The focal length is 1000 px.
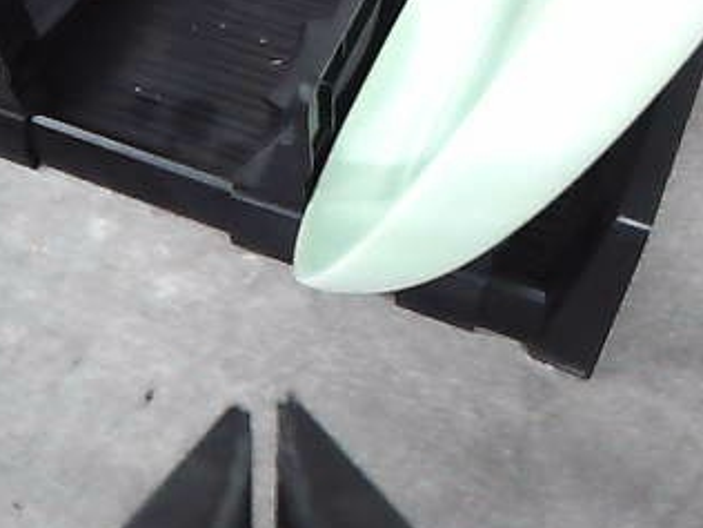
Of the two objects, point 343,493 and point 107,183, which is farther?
point 107,183

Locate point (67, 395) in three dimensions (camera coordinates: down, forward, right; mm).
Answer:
(37, 276, -79)

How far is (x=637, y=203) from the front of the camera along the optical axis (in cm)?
21.0

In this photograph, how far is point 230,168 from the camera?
0.30m

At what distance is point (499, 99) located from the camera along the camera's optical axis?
145 millimetres

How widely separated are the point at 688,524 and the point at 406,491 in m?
0.07

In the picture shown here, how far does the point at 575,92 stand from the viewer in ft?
0.48

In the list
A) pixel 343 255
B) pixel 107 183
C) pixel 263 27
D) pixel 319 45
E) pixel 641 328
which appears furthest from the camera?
pixel 263 27

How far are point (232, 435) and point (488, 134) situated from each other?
0.200ft

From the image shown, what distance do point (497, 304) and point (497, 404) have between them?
26 mm

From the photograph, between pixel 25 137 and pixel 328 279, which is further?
pixel 25 137

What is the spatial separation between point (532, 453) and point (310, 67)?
114mm

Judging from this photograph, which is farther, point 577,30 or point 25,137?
point 25,137

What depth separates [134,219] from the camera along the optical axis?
30.1 cm

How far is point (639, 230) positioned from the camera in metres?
0.21

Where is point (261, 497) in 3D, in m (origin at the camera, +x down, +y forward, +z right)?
(0.060, 0.262, -0.023)

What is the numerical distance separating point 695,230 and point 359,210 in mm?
105

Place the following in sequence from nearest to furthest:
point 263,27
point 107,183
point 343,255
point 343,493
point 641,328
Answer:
point 343,493
point 343,255
point 641,328
point 107,183
point 263,27

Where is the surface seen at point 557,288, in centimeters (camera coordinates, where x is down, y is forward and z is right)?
(0.6, 25.6, 5.1)

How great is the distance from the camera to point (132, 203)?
11.93 inches

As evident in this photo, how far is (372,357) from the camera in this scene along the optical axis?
0.28 meters

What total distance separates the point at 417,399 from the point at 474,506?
3.1 cm

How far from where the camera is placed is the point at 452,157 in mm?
153
